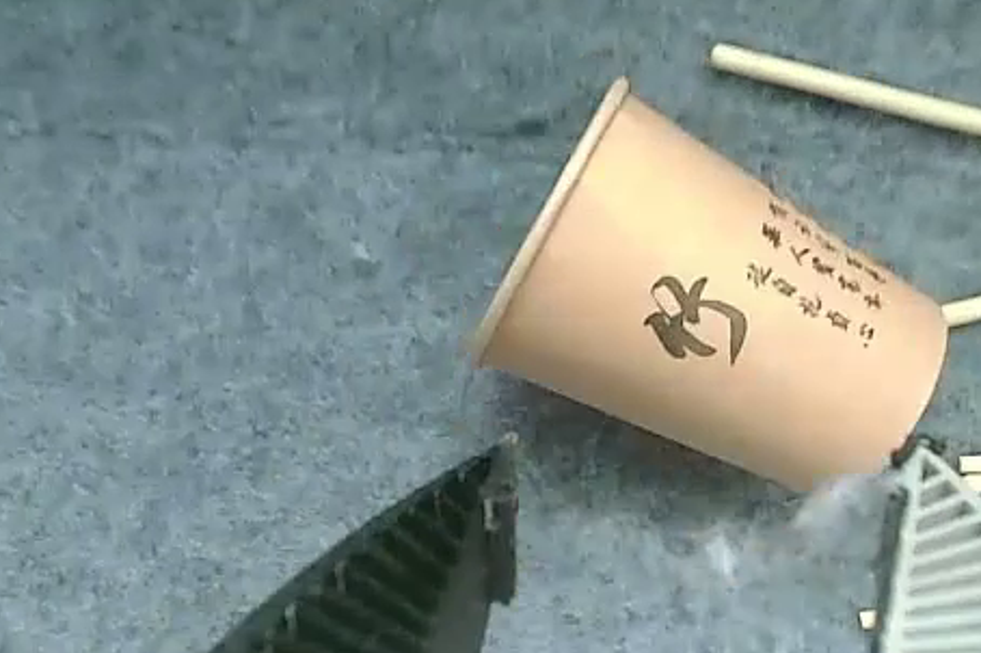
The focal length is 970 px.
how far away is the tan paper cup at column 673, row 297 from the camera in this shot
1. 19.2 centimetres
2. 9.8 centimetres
1.
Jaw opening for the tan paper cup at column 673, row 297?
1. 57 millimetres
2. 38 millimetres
1.
